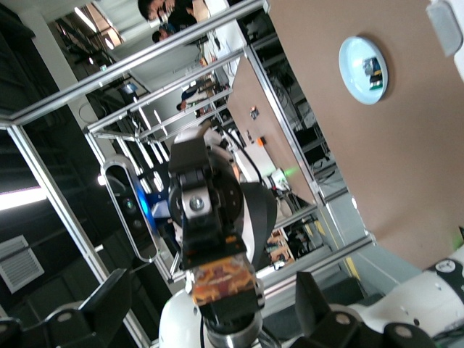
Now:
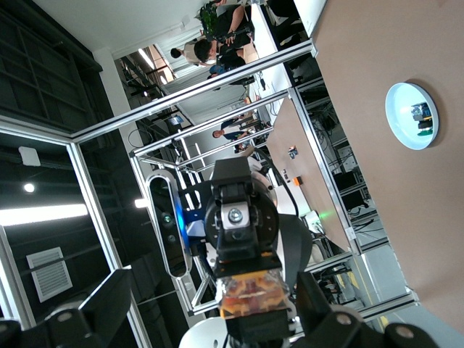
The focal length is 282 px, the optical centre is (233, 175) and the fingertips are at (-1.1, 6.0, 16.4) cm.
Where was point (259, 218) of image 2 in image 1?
[222, 199]
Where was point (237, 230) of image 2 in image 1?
[200, 217]
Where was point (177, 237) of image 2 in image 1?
[142, 222]
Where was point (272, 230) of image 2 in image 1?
[236, 204]
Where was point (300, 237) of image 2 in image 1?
[265, 203]
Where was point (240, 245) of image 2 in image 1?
[204, 233]
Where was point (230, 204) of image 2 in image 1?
[191, 191]
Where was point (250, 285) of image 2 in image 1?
[217, 272]
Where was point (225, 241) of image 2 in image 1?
[188, 230]
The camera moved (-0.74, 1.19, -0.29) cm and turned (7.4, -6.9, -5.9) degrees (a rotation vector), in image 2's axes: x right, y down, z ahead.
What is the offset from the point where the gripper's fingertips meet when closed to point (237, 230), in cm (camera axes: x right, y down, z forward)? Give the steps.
In image 1: (200, 217)
Lens distortion: small
Without the rotation = (200, 217) rotated by (-7.4, 6.9, 5.9) degrees = (228, 253)
Shift in y = 253 - 230 = 23 px
Pixels from centre = 253 - 175 = 78 px
Depth = (focal length * move down - pixels from centre * move ahead) / shift = (282 * 1.19 - 78 * (-0.29)) / 23 = (335.58 - (-22.62)) / 23 = 358.2 / 23 = 15.6 cm
Right of the camera = (x - centre x) * depth / focal length = (237 - 233) * 15.6 / 282 = 0.2 cm
Down from the camera = (y - centre y) * depth / focal length = (230 - 175) * 15.6 / 282 = 3.0 cm
From the fingertips = (right, down, depth) - fingertips = (0.2, 3.0, 15.6) - (-1.1, 6.0, 16.4) = (1.3, -3.0, -0.8) cm
Between the fingers? no
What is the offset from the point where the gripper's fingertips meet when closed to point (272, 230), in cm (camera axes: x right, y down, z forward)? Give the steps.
In image 1: (236, 204)
Lens distortion: small
Without the rotation = (236, 204) rotated by (-7.4, 6.9, 5.9) degrees = (266, 244)
Shift in y = 244 - 230 = 14 px
Pixels from centre = 244 - 175 = 69 px
Depth = (focal length * move down - pixels from centre * move ahead) / shift = (282 * 1.19 - 69 * (-0.29)) / 14 = (335.58 - (-20.01)) / 14 = 355.59 / 14 = 25.4 cm
Right of the camera = (x - centre x) * depth / focal length = (272 - 233) * 25.4 / 282 = 3.5 cm
Down from the camera = (y - centre y) * depth / focal length = (230 - 175) * 25.4 / 282 = 5.0 cm
From the fingertips = (right, down, depth) - fingertips = (3.5, 5.0, 25.4) - (-1.1, 6.0, 16.4) = (4.6, -1.0, 9.0) cm
Between the fingers? no
